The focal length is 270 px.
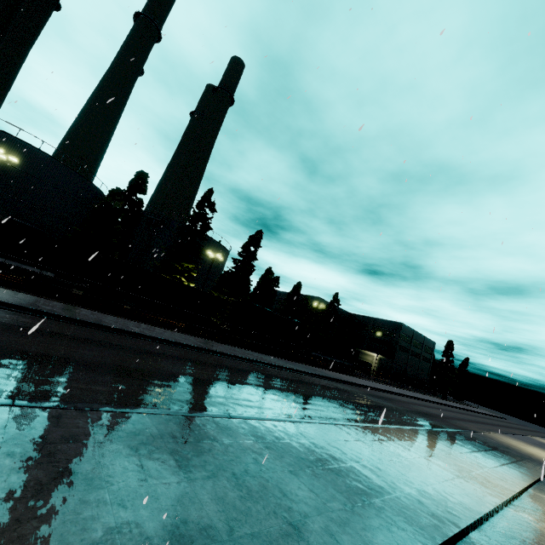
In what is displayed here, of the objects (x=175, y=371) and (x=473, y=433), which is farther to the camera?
(x=473, y=433)

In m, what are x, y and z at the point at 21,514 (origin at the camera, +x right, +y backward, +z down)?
(-2.81, -3.06, 2.72)

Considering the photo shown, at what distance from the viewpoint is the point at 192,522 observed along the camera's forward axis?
147 inches

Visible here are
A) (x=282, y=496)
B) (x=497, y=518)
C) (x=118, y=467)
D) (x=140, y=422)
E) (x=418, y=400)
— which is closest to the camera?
(x=118, y=467)

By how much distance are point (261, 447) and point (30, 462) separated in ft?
15.1

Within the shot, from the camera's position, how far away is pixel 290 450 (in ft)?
23.7

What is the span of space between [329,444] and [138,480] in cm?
635

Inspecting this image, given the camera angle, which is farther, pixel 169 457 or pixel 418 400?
pixel 418 400

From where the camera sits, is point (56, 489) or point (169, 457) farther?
point (169, 457)

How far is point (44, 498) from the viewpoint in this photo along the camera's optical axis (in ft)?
11.0

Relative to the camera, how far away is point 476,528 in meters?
6.82

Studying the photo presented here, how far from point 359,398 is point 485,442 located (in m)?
9.10

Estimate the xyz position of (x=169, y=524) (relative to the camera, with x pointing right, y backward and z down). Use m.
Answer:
(-1.36, -3.59, 3.31)

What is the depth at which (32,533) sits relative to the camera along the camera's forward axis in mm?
2895

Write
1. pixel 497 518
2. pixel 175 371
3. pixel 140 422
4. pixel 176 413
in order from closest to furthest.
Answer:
pixel 140 422 → pixel 176 413 → pixel 497 518 → pixel 175 371

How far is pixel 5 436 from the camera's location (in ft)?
13.8

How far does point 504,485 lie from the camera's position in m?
10.5

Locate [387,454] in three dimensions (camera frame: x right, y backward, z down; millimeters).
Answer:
(4072, -9617, 6416)

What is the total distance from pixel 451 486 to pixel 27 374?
41.8 feet

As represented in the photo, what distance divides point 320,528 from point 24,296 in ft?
66.2

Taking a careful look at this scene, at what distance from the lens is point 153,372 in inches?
432

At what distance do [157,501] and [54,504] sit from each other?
126 cm

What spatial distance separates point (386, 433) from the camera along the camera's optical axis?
12.5 meters
